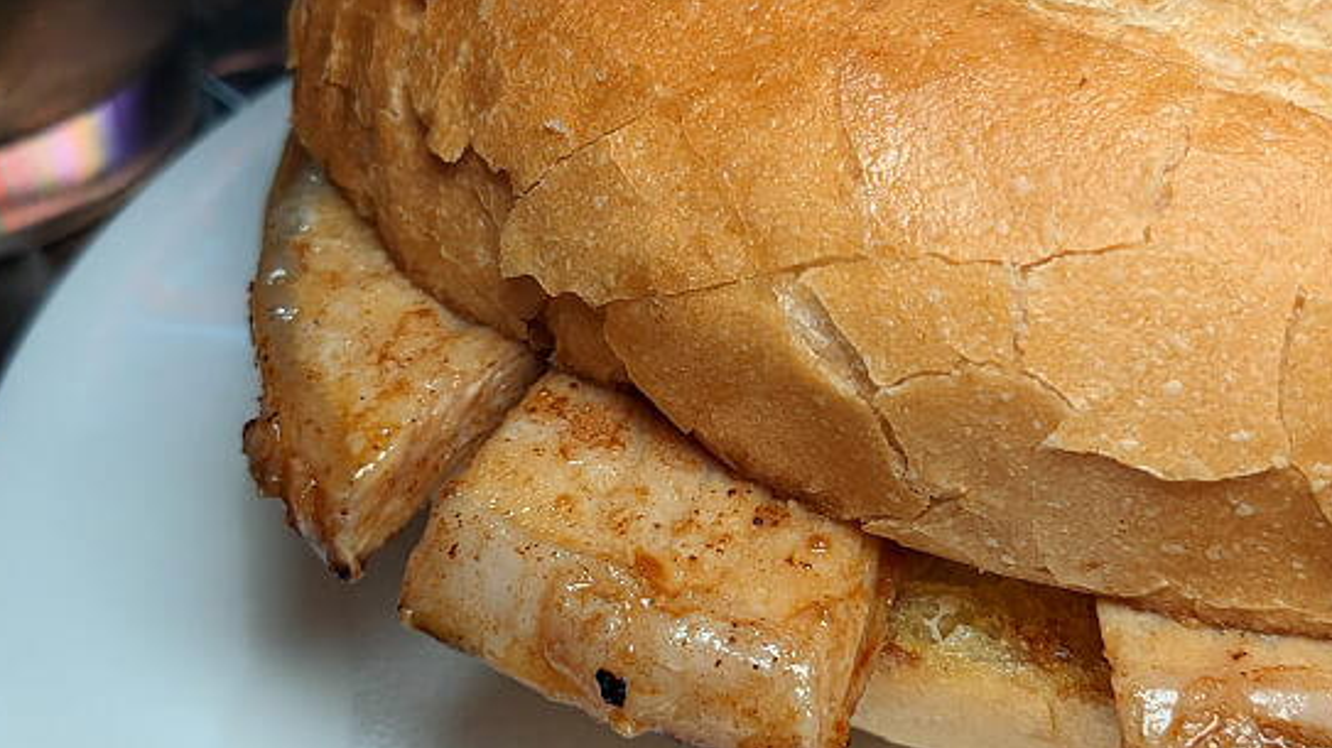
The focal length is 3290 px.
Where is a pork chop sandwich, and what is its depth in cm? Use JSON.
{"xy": [1080, 248], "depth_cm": 23.7}
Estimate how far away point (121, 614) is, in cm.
28.1
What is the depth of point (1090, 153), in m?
0.239
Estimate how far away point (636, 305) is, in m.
0.250
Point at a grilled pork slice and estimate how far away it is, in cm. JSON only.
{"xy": [646, 580], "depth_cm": 24.8}
